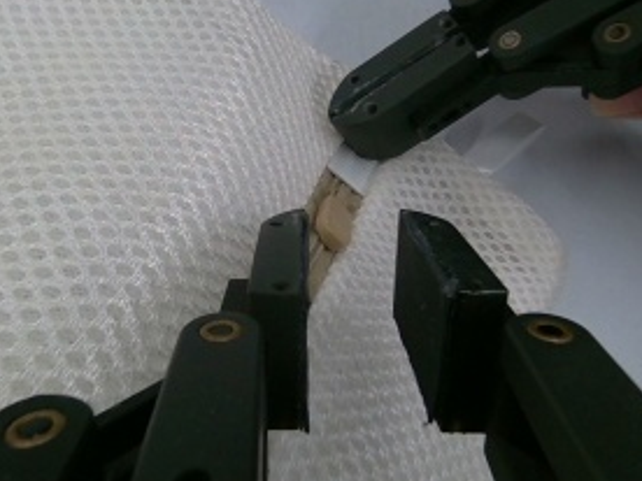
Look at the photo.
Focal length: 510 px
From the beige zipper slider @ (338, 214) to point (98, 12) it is 8.8 cm.
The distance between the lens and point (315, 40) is 16.8 cm.
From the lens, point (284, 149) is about 14.7 cm away.
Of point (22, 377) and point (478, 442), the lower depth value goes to point (22, 377).
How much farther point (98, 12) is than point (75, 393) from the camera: 4.3 cm.
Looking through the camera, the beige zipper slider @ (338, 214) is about 14.5 cm away.
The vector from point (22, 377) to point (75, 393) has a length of 1.3 cm.
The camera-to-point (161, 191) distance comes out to 12.5 cm.
